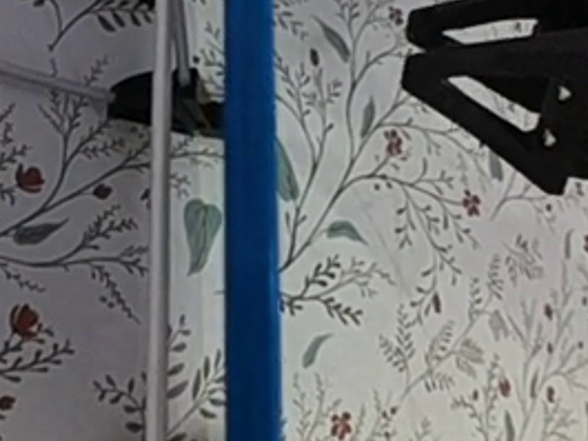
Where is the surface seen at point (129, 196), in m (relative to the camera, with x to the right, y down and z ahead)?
(-0.065, -0.009, 0.297)

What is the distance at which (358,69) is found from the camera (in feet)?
1.367

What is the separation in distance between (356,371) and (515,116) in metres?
0.211

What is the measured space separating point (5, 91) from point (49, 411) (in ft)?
0.392

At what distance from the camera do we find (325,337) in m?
0.352

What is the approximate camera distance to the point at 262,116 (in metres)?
0.076

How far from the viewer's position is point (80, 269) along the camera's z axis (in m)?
0.275

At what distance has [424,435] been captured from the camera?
0.384 m

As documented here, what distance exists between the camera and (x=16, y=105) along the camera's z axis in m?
0.271

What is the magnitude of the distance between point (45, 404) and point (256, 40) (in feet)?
0.698

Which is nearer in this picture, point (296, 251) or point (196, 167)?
point (196, 167)

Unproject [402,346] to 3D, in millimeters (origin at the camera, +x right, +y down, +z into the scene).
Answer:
(56, 66, 387)

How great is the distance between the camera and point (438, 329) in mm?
410

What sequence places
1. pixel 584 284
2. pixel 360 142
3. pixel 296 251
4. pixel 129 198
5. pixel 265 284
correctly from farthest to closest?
pixel 584 284 > pixel 360 142 > pixel 296 251 > pixel 129 198 > pixel 265 284

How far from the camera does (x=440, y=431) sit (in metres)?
0.392

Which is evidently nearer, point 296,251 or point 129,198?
point 129,198

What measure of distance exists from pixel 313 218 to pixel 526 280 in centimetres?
19.4

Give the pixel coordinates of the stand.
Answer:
[158, 255]
